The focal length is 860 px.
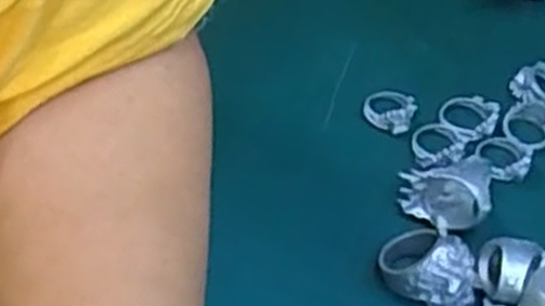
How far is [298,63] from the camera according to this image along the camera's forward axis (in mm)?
400

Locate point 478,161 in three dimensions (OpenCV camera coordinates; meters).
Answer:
(0.083, 0.004, 0.357)

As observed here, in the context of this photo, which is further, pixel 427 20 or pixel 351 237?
pixel 427 20

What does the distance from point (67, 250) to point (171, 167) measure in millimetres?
46

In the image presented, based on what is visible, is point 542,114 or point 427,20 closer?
point 542,114

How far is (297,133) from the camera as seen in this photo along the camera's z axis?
369mm

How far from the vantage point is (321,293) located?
31.4 cm

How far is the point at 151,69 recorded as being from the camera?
10.83 inches

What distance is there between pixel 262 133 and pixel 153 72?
3.84 inches

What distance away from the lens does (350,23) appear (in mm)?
424

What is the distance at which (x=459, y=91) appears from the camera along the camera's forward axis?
0.382 metres

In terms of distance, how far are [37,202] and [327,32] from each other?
20.8cm

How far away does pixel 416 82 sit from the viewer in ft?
1.276

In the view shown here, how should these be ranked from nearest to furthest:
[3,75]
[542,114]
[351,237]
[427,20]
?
[3,75], [351,237], [542,114], [427,20]

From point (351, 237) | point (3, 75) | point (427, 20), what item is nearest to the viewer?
point (3, 75)

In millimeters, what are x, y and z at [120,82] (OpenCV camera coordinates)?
(-48, -22, 268)

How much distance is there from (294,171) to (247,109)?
0.131 ft

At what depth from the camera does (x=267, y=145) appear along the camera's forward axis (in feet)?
1.183

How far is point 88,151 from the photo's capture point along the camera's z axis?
25.4 cm

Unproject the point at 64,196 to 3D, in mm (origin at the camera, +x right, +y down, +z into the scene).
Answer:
(-61, 13, 246)

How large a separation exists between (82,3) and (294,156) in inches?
5.73

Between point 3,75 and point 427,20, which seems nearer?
point 3,75
